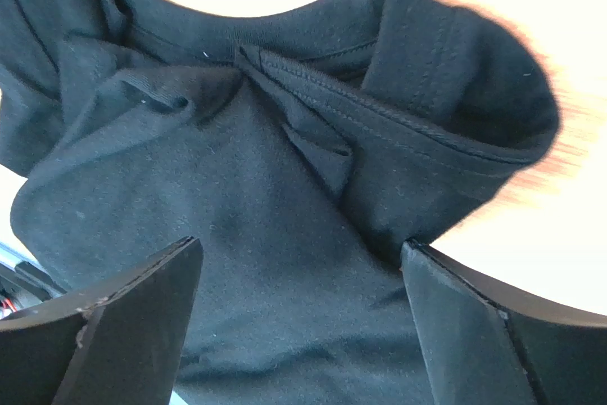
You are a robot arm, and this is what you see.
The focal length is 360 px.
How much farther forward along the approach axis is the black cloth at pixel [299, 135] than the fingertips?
0.020 m
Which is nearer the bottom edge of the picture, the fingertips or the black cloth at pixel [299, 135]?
the fingertips
